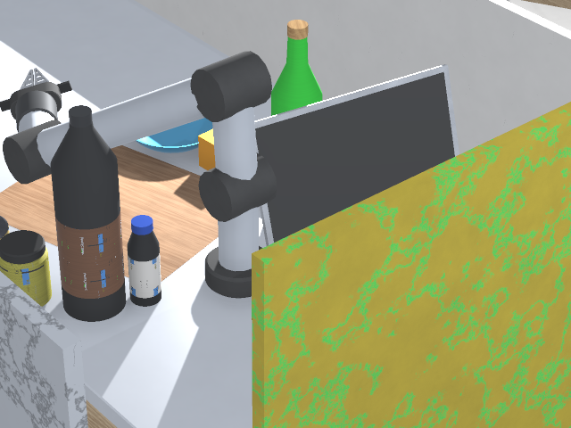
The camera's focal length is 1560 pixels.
Query: camera to the jar at (27,264) distance pls
No need to be exact.
Result: 2.1 m
Query: Need to know the nearer one: the spot at (255,233) or the spot at (197,142).
Result: the spot at (255,233)
Query: The bottle at (88,221) is how far from the camera? No need to be exact.
Result: 2.1 m
Query: What's the range from the camera to the spot at (507,281)? No need to be exact.
Result: 1.9 m
Query: Which is farther from the spot the photo was taken from, the spot at (67,98) or the spot at (310,122)?
Result: the spot at (67,98)
Query: The spot at (332,301) and the spot at (195,104): which of them is farther from the lens?
Result: the spot at (195,104)
Query: Based on this photo, what's the distance between the spot at (310,122) and the jar at (27,264)? No need to be exact.
Result: 0.4 m
Query: I'd like to know the distance between the spot at (332,301) and the bottle at (88,221). No need to be exact.
Result: 0.5 m
